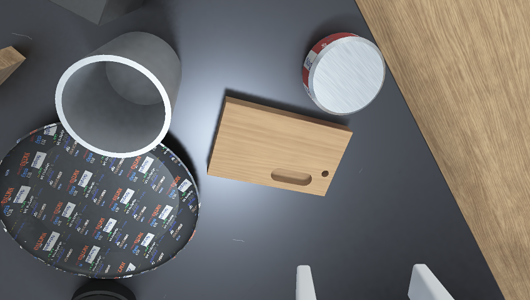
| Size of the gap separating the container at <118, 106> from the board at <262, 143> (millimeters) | 50 |
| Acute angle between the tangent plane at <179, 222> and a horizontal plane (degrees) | 26 |
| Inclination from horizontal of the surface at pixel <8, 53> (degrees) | 90 |
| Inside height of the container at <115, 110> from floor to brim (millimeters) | 113 |
